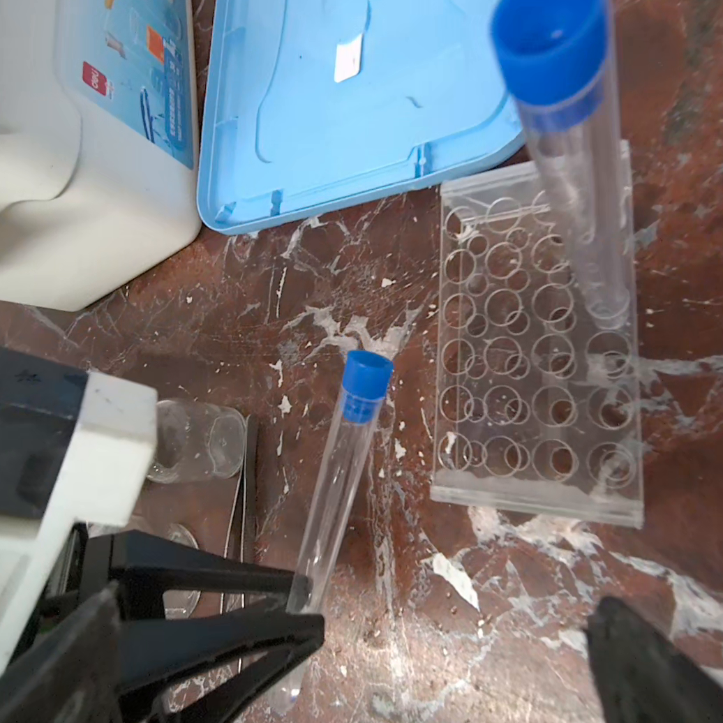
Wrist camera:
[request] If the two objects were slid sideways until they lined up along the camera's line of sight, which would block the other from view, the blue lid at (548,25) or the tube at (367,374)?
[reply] the blue lid
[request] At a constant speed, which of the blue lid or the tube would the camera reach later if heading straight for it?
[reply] the tube
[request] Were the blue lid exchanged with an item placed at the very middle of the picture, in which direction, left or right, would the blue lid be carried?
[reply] left
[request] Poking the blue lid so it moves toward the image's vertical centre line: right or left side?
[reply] right
